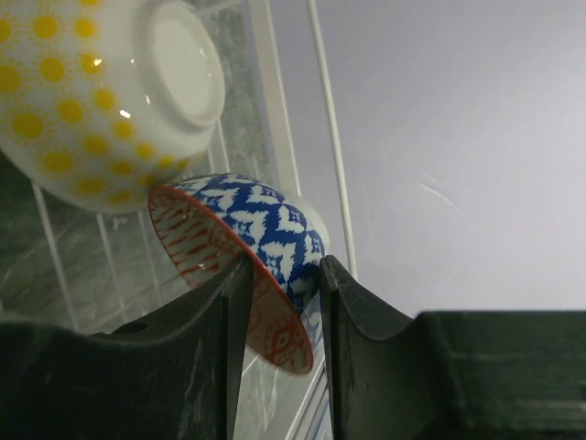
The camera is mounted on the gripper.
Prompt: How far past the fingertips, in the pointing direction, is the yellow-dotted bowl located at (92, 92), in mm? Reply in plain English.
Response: Measured along the approach axis, the fingertips are short of the yellow-dotted bowl located at (92, 92) by 36 mm.

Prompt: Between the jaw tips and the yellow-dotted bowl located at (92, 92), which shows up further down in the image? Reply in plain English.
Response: The jaw tips are further down in the image.

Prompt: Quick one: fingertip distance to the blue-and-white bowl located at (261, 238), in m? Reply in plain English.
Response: The blue-and-white bowl located at (261, 238) sits 0.018 m from the gripper's fingertips.

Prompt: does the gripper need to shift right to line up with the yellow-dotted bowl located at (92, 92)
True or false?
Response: False.

